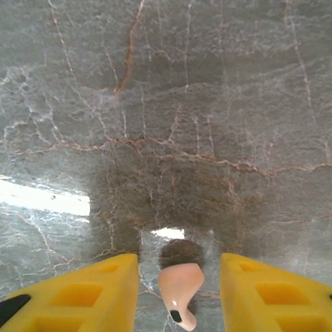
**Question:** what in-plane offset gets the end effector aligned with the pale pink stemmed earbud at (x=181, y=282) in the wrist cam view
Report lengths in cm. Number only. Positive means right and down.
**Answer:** (0.1, 0.6)

